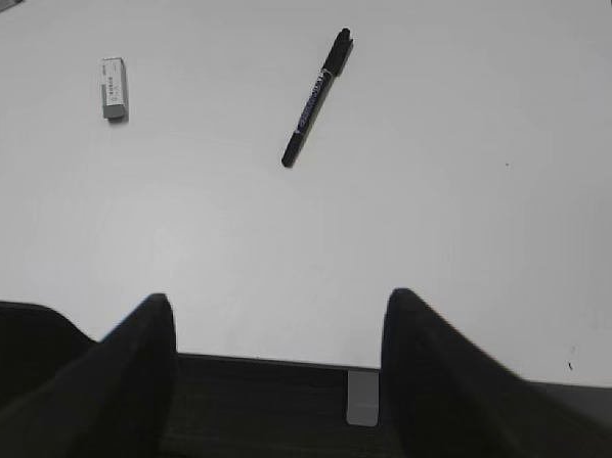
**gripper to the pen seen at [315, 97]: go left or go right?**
right

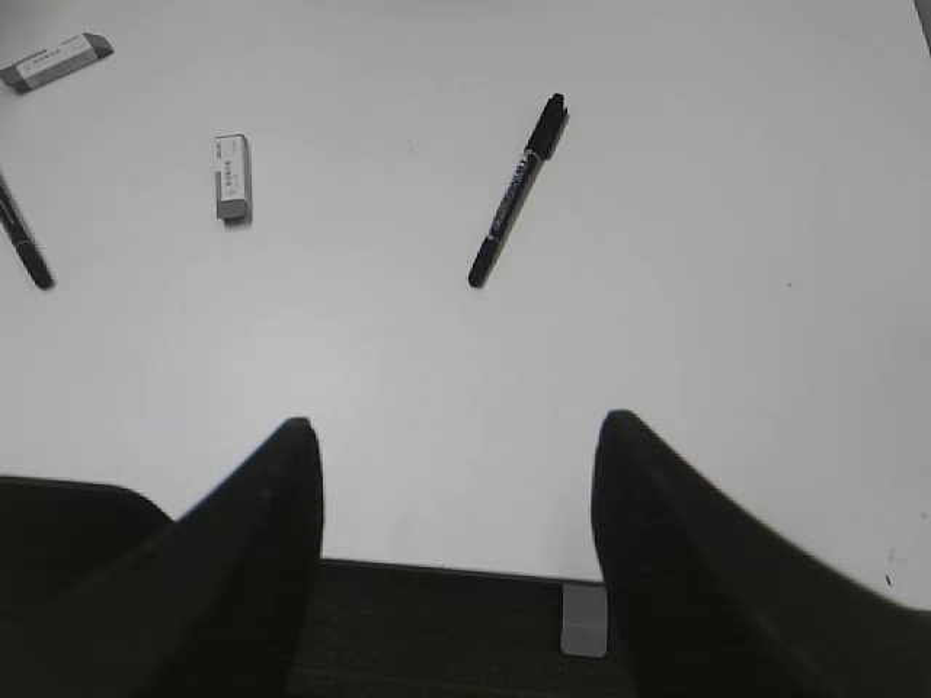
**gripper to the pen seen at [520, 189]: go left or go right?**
right

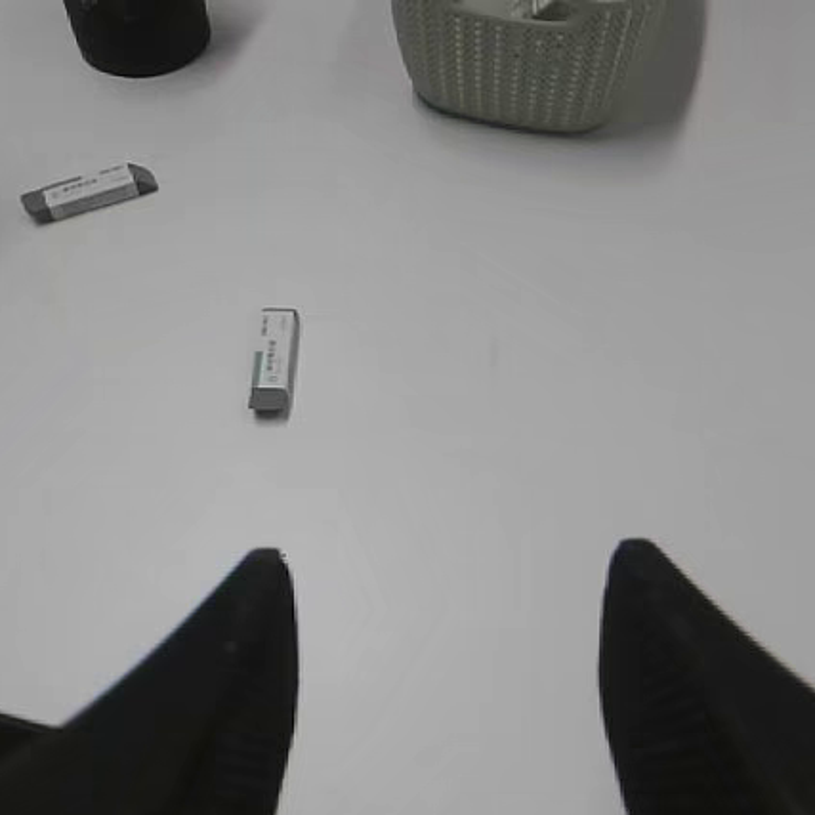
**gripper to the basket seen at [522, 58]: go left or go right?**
right

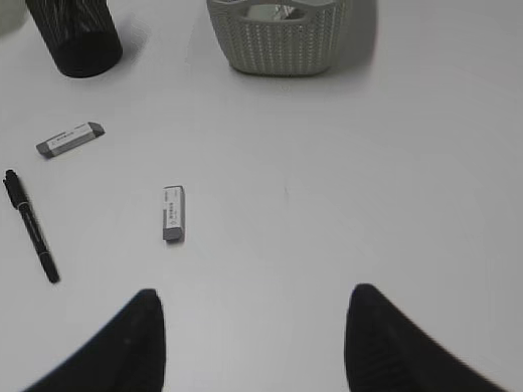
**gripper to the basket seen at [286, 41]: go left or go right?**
right

